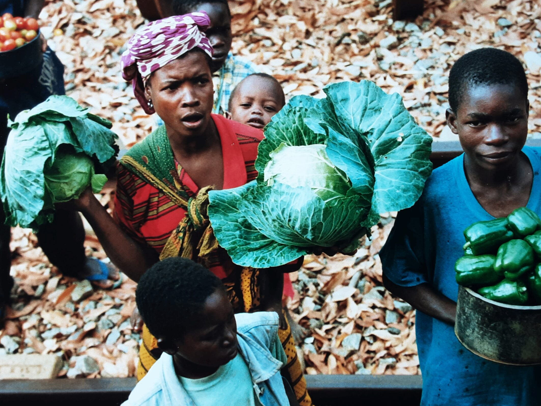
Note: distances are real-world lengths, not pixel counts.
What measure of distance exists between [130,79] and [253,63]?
4185 millimetres

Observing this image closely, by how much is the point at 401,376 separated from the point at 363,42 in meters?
4.42

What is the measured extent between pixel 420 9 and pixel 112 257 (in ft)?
18.1

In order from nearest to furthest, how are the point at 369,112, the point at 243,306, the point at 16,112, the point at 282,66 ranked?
the point at 369,112 → the point at 243,306 → the point at 16,112 → the point at 282,66

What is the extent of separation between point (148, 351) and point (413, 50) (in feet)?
16.6

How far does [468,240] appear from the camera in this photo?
195 centimetres

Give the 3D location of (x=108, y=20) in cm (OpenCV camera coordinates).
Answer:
(-209, -236, 751)

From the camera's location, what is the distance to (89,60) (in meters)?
7.09

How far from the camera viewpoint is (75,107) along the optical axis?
8.37 feet

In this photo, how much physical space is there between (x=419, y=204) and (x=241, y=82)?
1688 mm

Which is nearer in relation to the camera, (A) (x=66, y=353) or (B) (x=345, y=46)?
(A) (x=66, y=353)

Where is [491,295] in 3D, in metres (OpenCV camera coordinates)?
(0.71, 0.29, 1.83)

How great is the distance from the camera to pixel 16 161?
2390 millimetres

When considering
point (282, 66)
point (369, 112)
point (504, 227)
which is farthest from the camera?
point (282, 66)

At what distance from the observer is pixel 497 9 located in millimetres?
6760

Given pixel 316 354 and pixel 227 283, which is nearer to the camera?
pixel 227 283

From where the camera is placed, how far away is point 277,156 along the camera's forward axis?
2360 mm

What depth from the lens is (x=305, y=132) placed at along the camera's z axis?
240 cm

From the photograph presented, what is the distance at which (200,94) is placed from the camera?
248 cm

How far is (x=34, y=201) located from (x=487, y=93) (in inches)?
70.6

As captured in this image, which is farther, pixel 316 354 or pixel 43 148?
pixel 316 354

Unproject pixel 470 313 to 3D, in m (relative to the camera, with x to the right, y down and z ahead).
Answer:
(0.66, 0.36, 1.88)

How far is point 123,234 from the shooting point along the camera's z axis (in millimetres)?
2584
